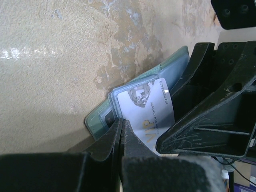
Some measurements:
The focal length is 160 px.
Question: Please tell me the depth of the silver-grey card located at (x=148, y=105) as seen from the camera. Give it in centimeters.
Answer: 15.5cm

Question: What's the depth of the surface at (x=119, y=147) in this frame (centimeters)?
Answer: 8.5cm

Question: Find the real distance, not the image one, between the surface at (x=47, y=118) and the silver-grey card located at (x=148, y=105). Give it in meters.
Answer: 0.090m

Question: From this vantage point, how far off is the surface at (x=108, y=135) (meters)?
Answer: 0.102m

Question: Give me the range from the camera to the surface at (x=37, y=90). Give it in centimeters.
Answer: 9.9cm

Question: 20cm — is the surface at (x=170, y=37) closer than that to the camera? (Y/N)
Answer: N

